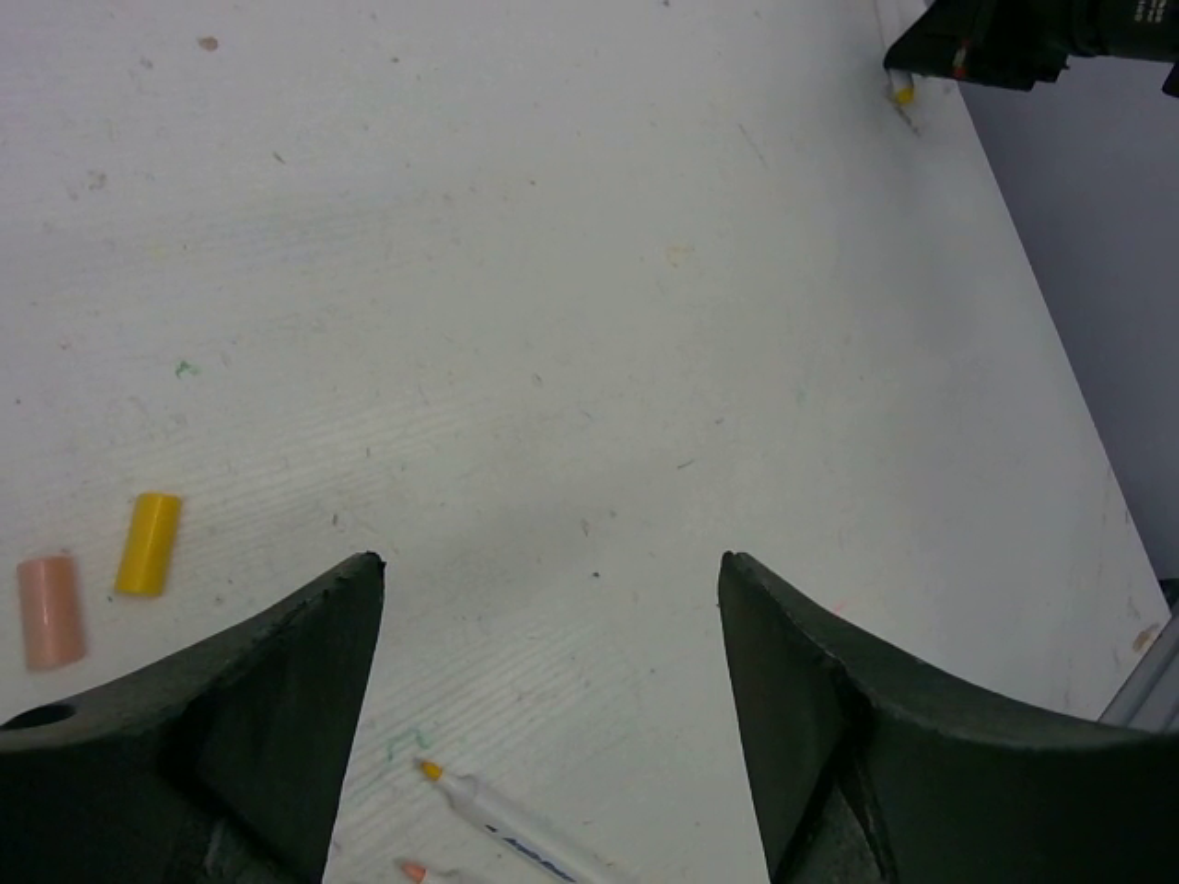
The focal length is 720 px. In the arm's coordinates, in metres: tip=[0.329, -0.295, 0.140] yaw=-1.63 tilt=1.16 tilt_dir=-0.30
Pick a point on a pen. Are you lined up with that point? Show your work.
Pen: at (476, 802)
Where the gripper would land if lowered vertically: (399, 596)
Offset right in the image ≈ 0.033 m
Offset up in the image ≈ -0.071 m
Image right, in the arm's axes = (cos(yaw), sin(yaw)) = (cos(-1.63), sin(-1.63)) = (-0.059, -0.998)
Image up, in the arm's axes = (-sin(yaw), cos(yaw)) = (0.998, -0.059)
Move = offset right · image right + offset up · image up = 0.033 · (-0.059, -0.998) + (-0.071) · (0.998, -0.059) = (-0.073, -0.029) m
Goal = tip + move = (0.329, -0.295) + (-0.073, -0.029) = (0.256, -0.324) m
Length of the move = √((-0.073)² + (-0.029)²) = 0.079 m
Lined up (within 0.02 m)? 0.079 ≥ 0.02, so no
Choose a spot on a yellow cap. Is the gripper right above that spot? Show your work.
Yellow cap: at (157, 511)
Where the gripper would land if lowered vertically: (399, 596)
Offset right in the image ≈ -0.078 m
Offset up in the image ≈ 0.022 m
Image right, in the arm's axes = (cos(yaw), sin(yaw)) = (cos(-1.63), sin(-1.63)) = (-0.059, -0.998)
Image up, in the arm's axes = (-sin(yaw), cos(yaw)) = (0.998, -0.059)
Move = offset right · image right + offset up · image up = -0.078 · (-0.059, -0.998) + 0.022 · (0.998, -0.059) = (0.027, 0.077) m
Goal = tip + move = (0.329, -0.295) + (0.027, 0.077) = (0.356, -0.218) m
Length of the move = √(0.027² + 0.077²) = 0.082 m
Lined up (within 0.02 m)? 0.082 ≥ 0.02, so no
